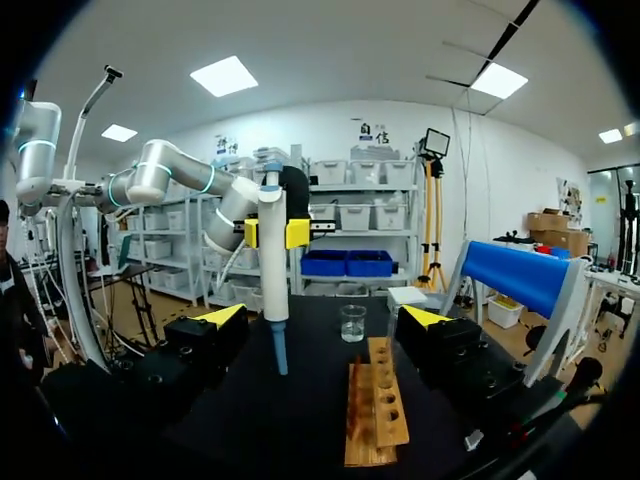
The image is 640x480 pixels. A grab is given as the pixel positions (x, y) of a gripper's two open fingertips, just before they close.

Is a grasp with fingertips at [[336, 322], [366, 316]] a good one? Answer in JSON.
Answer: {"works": true}

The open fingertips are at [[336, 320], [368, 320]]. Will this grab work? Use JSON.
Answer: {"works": true}

